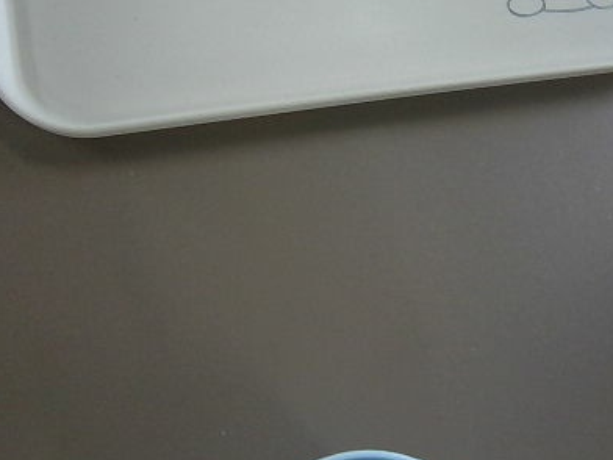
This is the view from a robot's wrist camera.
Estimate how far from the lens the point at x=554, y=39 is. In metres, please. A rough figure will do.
about 0.32 m

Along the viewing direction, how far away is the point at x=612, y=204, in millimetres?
about 306 mm

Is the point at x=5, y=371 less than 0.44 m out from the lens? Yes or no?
yes

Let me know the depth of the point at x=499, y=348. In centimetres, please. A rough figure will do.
about 28 cm

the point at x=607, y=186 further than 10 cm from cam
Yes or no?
yes

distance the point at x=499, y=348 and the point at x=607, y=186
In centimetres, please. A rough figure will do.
about 9 cm

